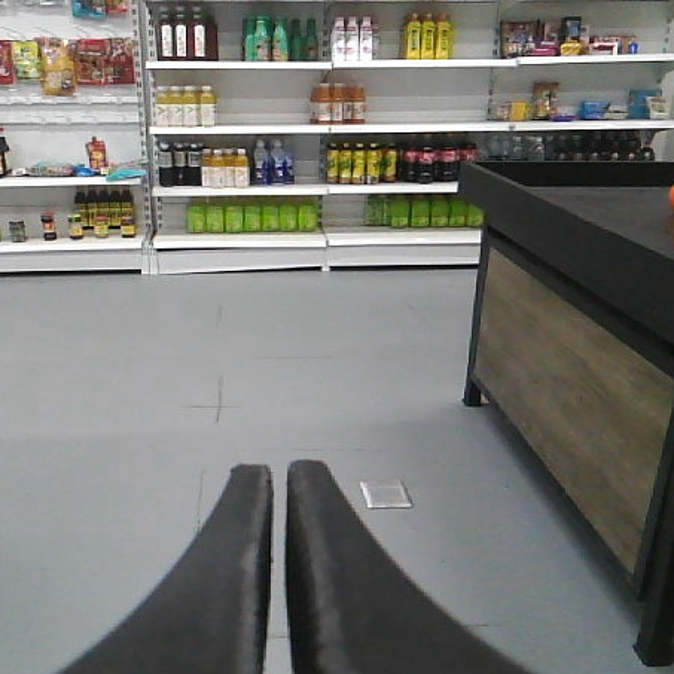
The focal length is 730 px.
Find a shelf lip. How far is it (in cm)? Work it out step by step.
Location: (164, 241)
Edge pixels: (153, 241), (325, 239)
Size in pixels = √((325 - 153)² + (241 - 239)²) = 172 px
Real size ≈ 87.6 cm
Distance from the camera = focal length × real size / size in pixels = 730 × 87.6 / 172 = 371.8 cm
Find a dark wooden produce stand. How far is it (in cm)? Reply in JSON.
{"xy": [610, 342], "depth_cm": 141.1}
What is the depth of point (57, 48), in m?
3.701
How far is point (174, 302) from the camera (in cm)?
333.6
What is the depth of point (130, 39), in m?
3.714
